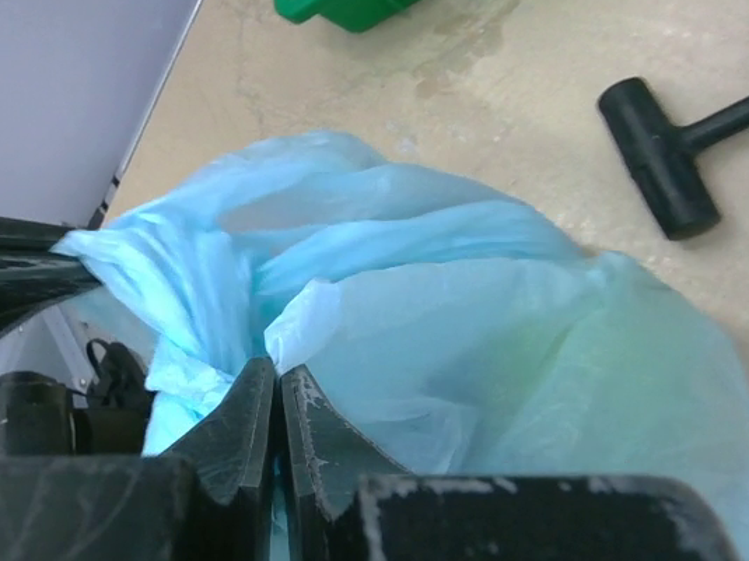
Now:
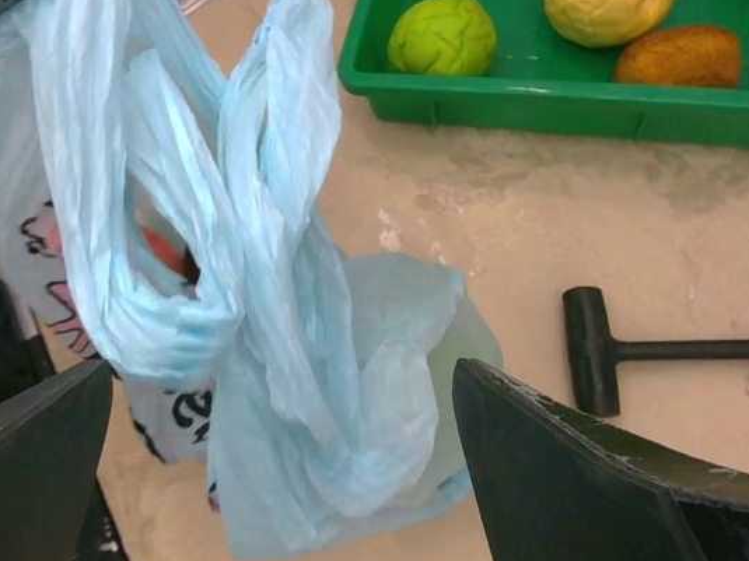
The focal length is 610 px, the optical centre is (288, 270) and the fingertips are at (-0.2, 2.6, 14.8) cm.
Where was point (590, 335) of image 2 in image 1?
[640, 137]
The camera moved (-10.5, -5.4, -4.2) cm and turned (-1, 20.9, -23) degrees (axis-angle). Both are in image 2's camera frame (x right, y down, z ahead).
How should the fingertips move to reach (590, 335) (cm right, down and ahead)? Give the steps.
In image 1: (640, 137)
Lens distortion: small
Without the rotation = (640, 137) rotated by (1, -20.9, 23) degrees = (412, 233)
Parallax in x = 412 - 590 = -178 px
Pixels from centre = 412 - 288 = 124 px
Depth = (focal length · move right - pixels from centre · move ahead) / parallax = (610 · (-10.5) - 124 · (-4.2)) / (-178) = (-6405 - (-520.8)) / (-178) = -5884.2 / (-178) = 33.1 cm
Right of the camera = (x - centre x) · depth / focal length = (590 - 288) · 33.1 / 610 = 16.4 cm
Down from the camera = (y - centre y) · depth / focal length = (335 - 270) · 33.1 / 610 = 3.5 cm
Offset = (right, down, depth) - fingertips = (16.4, 3.5, 33.1) - (-0.2, 2.6, 14.8) = (16.6, 0.9, 18.3) cm
Between the fingers? no
